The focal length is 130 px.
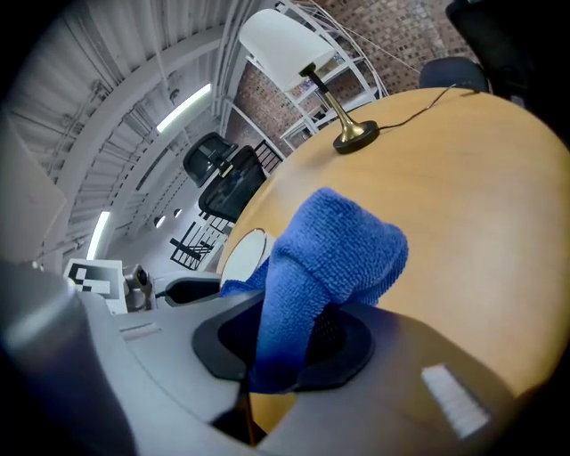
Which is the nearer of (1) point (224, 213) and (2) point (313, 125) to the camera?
(1) point (224, 213)

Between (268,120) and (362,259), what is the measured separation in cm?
386.1

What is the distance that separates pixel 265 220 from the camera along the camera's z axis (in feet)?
1.30

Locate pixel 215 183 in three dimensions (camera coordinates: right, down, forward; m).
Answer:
(-0.396, -0.225, 0.695)

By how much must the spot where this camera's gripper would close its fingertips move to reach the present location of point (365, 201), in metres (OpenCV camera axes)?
(0.125, -0.085, 0.075)

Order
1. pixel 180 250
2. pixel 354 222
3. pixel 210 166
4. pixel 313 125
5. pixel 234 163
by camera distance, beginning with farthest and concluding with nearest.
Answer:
1. pixel 180 250
2. pixel 313 125
3. pixel 234 163
4. pixel 210 166
5. pixel 354 222

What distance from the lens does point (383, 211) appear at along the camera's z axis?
0.15m

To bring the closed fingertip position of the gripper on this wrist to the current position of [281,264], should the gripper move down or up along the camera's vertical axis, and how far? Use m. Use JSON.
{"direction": "up", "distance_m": 0.031}

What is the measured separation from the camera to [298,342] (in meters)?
0.07

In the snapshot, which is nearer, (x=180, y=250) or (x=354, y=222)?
(x=354, y=222)

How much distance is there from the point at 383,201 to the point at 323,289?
159 mm

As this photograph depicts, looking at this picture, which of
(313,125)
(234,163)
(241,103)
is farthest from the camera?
(241,103)

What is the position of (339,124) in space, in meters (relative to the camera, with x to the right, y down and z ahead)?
(0.236, -0.436, 0.488)

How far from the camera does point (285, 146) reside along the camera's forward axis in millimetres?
3433

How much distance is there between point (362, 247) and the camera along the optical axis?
0.06 m

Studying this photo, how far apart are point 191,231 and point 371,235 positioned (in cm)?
423.6

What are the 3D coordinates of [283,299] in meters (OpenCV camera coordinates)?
(-0.001, 0.041, 0.067)

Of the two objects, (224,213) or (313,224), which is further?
(224,213)

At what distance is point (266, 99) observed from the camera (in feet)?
7.46

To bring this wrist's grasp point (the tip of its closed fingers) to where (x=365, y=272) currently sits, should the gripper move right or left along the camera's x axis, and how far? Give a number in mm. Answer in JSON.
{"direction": "right", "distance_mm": 51}

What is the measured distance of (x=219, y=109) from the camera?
292.7 cm

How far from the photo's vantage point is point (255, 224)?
43.7 centimetres

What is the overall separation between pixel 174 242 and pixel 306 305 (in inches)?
187.03

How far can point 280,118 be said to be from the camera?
2.61 metres

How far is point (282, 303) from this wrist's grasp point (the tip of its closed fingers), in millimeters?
41

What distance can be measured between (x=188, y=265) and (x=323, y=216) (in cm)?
446.1

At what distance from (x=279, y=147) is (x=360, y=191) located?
13.334 feet
